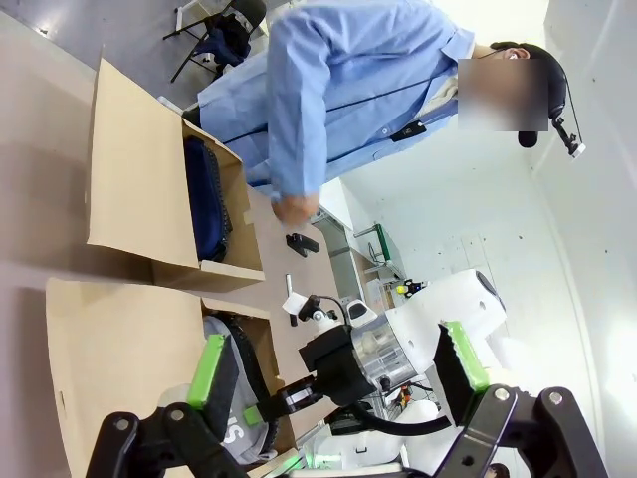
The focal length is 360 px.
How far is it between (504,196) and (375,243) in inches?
68.50

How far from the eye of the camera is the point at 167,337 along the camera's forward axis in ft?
1.17

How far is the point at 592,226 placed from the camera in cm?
232.8

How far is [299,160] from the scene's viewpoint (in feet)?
2.05

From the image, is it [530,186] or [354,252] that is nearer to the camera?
[354,252]

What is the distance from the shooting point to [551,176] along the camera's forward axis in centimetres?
283.7

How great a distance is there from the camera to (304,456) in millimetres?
943

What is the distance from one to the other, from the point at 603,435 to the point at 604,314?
49.76 inches

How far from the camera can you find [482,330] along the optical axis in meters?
0.37

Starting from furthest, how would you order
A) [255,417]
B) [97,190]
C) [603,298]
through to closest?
[603,298]
[255,417]
[97,190]

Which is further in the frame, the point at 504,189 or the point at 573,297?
the point at 504,189

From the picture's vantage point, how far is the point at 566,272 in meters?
2.85

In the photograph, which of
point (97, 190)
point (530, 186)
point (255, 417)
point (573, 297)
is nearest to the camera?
point (97, 190)

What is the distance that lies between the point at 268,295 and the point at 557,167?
305.3 cm

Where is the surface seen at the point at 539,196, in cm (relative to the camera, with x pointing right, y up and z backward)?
(222.3, 47.7, -313.3)

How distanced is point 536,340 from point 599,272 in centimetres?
86.6

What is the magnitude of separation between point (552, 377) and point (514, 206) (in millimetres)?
1704

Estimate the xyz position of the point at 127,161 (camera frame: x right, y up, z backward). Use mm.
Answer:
(-212, 92, -357)

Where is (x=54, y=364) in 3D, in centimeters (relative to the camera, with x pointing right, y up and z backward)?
(-22.5, -10.3, -23.7)

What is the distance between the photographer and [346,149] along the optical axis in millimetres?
795

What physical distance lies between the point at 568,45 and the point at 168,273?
290.1cm

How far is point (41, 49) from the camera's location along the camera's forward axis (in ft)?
1.10

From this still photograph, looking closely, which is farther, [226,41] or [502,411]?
[226,41]
